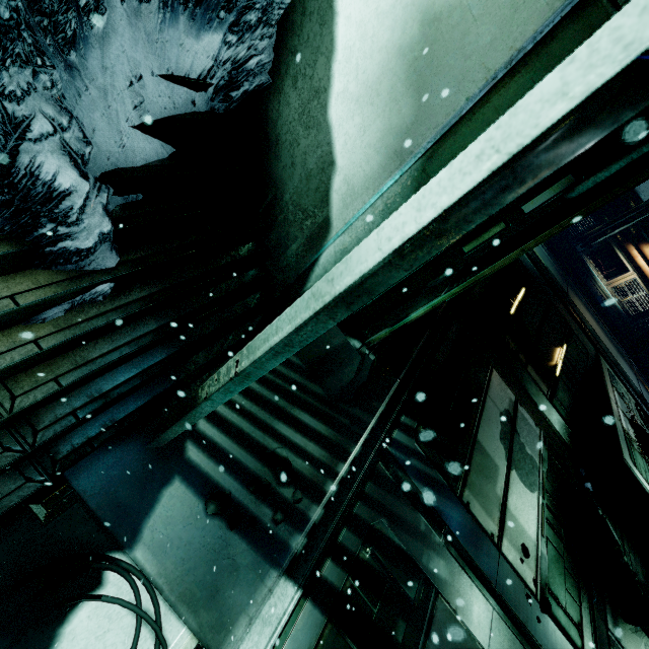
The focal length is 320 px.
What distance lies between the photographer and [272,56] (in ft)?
6.29

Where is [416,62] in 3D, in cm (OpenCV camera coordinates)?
(45, -129, 159)

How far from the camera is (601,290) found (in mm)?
11086

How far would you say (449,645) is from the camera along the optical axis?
255 centimetres

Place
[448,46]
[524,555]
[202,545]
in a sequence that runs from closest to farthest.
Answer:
[448,46] → [202,545] → [524,555]

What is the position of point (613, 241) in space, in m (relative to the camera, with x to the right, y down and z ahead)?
(10.04, -2.88, 11.30)

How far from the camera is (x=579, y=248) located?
448 inches

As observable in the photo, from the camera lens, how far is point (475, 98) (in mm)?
1536

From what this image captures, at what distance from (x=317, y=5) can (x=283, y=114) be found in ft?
1.77

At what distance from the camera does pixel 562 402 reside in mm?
6285

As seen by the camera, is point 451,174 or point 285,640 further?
point 285,640

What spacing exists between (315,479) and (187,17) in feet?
9.36

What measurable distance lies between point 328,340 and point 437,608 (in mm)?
2355

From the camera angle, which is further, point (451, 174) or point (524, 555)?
point (524, 555)

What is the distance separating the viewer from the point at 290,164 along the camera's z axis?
2.18m

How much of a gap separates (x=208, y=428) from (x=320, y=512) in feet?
3.44

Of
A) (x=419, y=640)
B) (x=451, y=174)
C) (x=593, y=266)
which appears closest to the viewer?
(x=451, y=174)

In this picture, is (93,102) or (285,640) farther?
(285,640)

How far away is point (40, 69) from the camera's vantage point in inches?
40.2

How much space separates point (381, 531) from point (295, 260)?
230 cm

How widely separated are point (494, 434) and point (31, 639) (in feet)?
15.4

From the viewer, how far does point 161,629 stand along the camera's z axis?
5.25 feet

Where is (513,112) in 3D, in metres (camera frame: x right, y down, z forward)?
(0.27, -0.31, 0.47)
